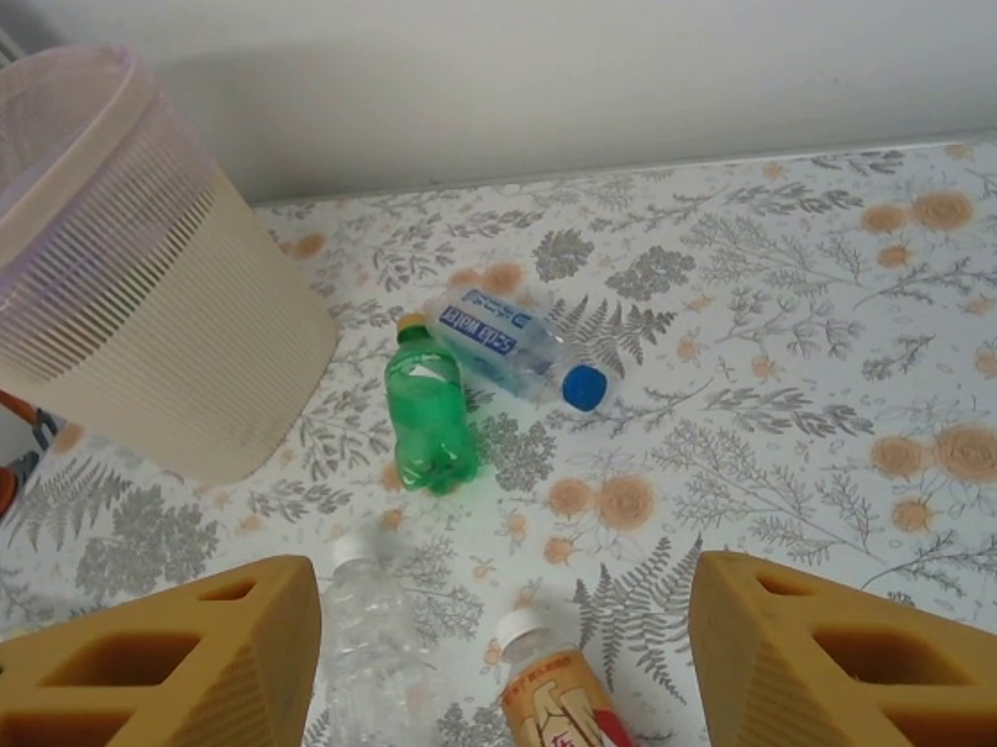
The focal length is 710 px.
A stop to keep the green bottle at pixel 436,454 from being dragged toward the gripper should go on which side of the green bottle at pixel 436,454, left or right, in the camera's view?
right

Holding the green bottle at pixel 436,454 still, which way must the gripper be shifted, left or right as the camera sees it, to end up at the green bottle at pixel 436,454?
left

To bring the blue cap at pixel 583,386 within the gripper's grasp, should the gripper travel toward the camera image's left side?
no

